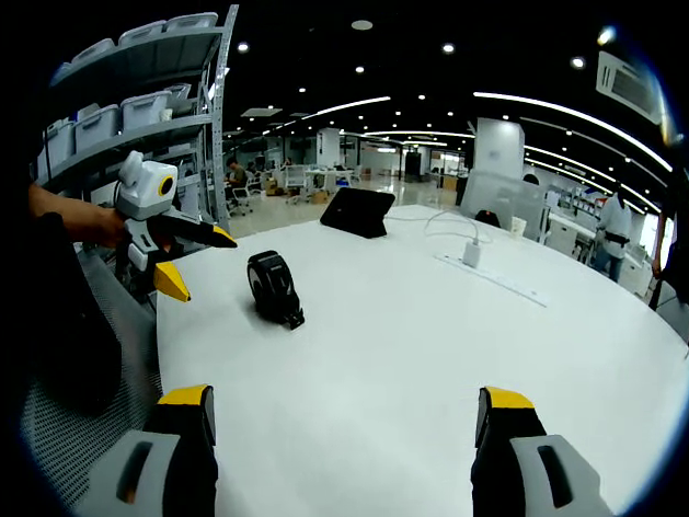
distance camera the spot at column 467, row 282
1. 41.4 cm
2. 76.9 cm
1

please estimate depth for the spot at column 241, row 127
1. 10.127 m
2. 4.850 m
2

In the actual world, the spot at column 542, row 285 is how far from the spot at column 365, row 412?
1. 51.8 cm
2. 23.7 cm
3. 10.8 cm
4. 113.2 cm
1

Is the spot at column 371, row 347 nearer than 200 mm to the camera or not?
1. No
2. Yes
1

